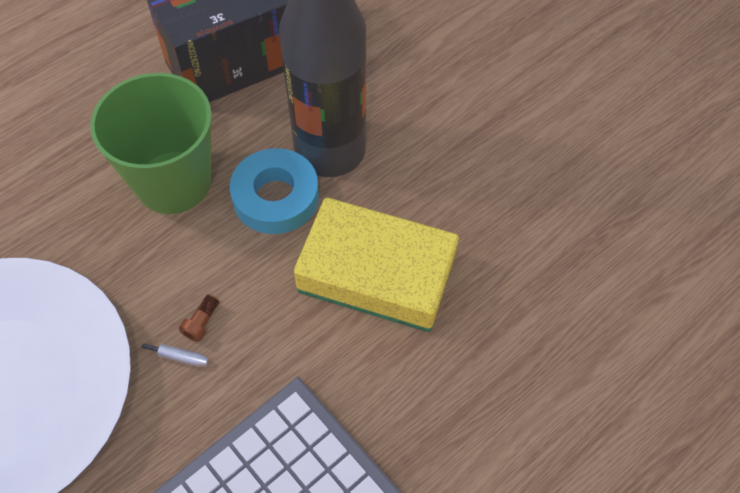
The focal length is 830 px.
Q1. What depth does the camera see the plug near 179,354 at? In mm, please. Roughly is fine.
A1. 591

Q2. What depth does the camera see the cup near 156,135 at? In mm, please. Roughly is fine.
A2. 667

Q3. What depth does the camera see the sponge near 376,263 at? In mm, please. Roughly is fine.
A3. 600

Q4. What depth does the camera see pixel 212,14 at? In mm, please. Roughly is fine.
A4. 661

